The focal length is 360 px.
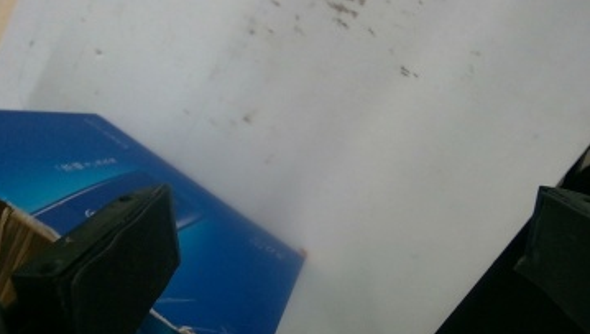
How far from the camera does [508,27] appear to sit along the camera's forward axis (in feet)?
0.93

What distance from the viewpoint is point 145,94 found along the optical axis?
34.3 cm

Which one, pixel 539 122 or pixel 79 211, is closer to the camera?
pixel 79 211

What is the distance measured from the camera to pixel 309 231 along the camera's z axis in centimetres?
33.5

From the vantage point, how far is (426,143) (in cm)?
30.7

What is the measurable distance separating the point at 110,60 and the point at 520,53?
365 mm

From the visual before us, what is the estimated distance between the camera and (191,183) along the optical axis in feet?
1.11

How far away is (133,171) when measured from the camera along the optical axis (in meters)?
0.29

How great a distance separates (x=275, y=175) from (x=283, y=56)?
107 mm

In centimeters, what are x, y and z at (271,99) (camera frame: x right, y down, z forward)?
(-2.0, -6.1, 32.3)

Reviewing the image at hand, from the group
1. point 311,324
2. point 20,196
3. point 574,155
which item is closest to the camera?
point 20,196

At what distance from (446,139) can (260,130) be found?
0.543 feet

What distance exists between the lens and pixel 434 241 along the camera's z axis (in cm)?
31.8

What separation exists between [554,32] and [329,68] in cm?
18.6

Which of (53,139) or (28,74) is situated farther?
(28,74)

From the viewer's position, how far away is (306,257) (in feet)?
1.11

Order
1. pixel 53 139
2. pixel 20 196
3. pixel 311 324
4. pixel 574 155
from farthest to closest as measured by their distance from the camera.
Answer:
pixel 311 324 > pixel 574 155 > pixel 53 139 > pixel 20 196

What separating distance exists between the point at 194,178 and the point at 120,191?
94 mm

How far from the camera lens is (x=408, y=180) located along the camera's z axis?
31.4 cm

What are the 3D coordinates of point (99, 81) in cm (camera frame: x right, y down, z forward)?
(-18.7, -8.2, 34.9)

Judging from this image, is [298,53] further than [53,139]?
Yes

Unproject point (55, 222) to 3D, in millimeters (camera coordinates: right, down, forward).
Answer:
(-126, 30, 193)

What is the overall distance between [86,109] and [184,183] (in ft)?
0.42
